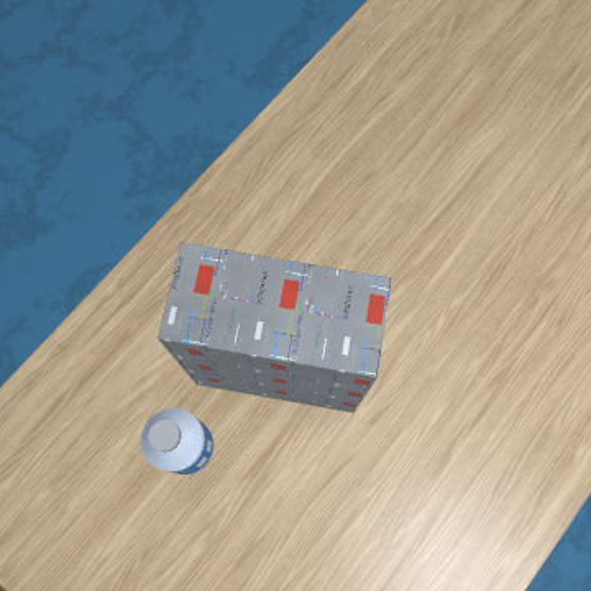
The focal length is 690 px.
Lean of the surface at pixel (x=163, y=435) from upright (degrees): 90
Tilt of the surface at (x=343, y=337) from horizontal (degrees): 0
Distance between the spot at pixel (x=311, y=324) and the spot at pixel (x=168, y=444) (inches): 7.7
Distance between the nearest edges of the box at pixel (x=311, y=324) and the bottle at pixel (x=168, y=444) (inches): 1.6
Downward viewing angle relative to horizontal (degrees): 73
